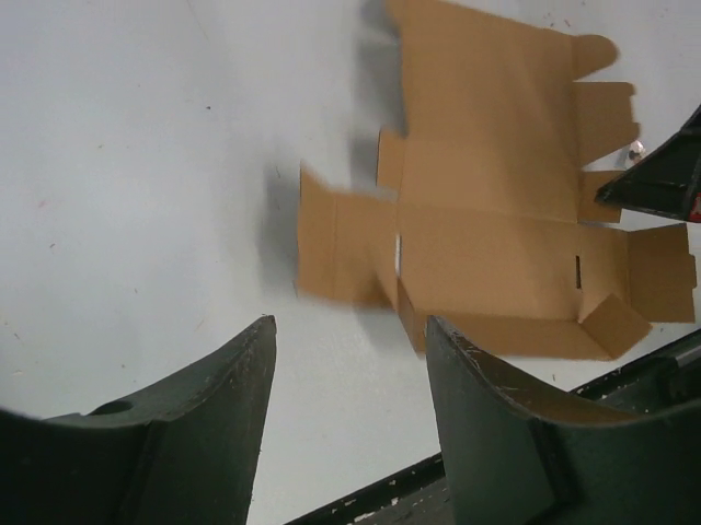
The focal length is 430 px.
Is the spot at pixel (595, 388) in front of the spot at pixel (502, 445), as seen from the camera?
Answer:
No.
distance camera the spot at pixel (394, 162)
Answer:
Approximately 330 millimeters.
please estimate depth for the spot at pixel (652, 149)
Answer:
Approximately 434 millimeters.
Work out how far the spot at pixel (498, 71) is from the camera's viewpoint.
Answer:
Approximately 370 millimeters.
i need the depth for the spot at pixel (27, 45)
Answer:
Approximately 268 millimeters.
dist the spot at pixel (498, 71) to the spot at pixel (394, 162)?
Answer:
Approximately 141 millimeters.
Estimate the distance from the camera to the spot at pixel (409, 131).
Answer:
Approximately 336 millimeters.
